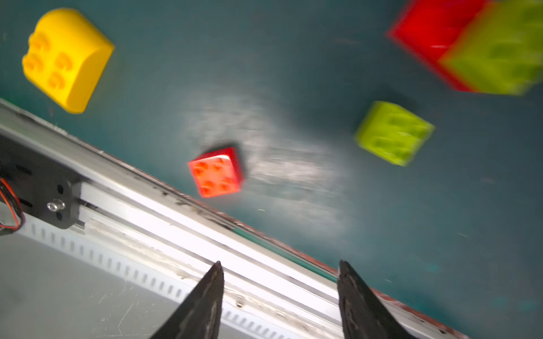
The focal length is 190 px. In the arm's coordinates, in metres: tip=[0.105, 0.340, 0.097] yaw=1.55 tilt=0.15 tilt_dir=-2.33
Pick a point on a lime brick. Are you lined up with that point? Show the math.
Lime brick: pixel (495, 58)
Where the gripper would land: (285, 191)
Gap right in the image ≈ 0.103 m
Gap up in the image ≈ 0.096 m
Image right, in the arm's axes = (cos(yaw), sin(yaw)) = (cos(1.55), sin(1.55)) = (0.021, 1.000)
Image up, in the arm's axes = (-sin(yaw), cos(yaw)) = (-1.000, 0.021)
Move = gap right · image right + gap up · image up = 0.103 · (0.021, 1.000) + 0.096 · (-1.000, 0.021) = (-0.094, 0.105) m
New position = tip + move = (0.105, 0.340) + (-0.094, 0.105) = (0.011, 0.445) m
Distance to move = √((-0.094)² + 0.105²) = 0.141 m
Lined up (within 0.02 m)? 0.141 ≥ 0.02, so no
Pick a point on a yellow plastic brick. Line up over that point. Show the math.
Yellow plastic brick: pixel (393, 132)
Where the gripper would land: (285, 191)
Gap right in the image ≈ 0.075 m
Gap up in the image ≈ 0.056 m
Image right, in the arm's axes = (cos(yaw), sin(yaw)) = (cos(1.55), sin(1.55)) = (0.021, 1.000)
Image up, in the arm's axes = (-sin(yaw), cos(yaw)) = (-1.000, 0.021)
Move = gap right · image right + gap up · image up = 0.075 · (0.021, 1.000) + 0.056 · (-1.000, 0.021) = (-0.054, 0.076) m
New position = tip + move = (0.105, 0.340) + (-0.054, 0.076) = (0.051, 0.416) m
Distance to move = √((-0.054)² + 0.076²) = 0.093 m
Lined up before the move (within 0.02 m)? 0.093 ≥ 0.02, so no
